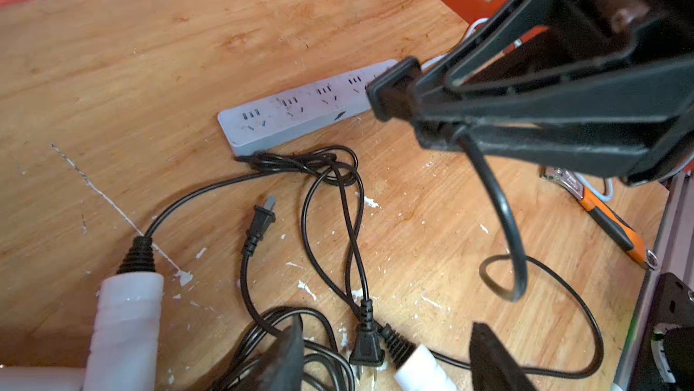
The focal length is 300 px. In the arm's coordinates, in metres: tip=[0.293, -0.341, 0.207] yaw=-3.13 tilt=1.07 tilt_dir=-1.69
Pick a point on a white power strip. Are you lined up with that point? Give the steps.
White power strip: at (302, 114)
Spot straight below the gripper: (334, 363)
Error right in the picture ≈ -0.055 m
Error up in the picture ≈ 0.216 m
Picture right, in the arm's axes = (cos(yaw), sin(yaw)) = (cos(-3.13), sin(-3.13)) = (-1.000, -0.012)
Picture up, in the arm's axes = (-sin(yaw), cos(yaw)) = (0.012, -1.000)
Move = error right × picture right + error up × picture up = -0.055 × (-1.000, -0.012) + 0.216 × (0.012, -1.000) = (0.058, -0.215) m
Target = tip + move = (0.293, -0.341) + (0.058, -0.215) = (0.351, -0.556) m
Distance to move = √(0.058² + (-0.215)²) = 0.223 m
Lined up (within 0.02 m)? 0.223 ≥ 0.02, so no
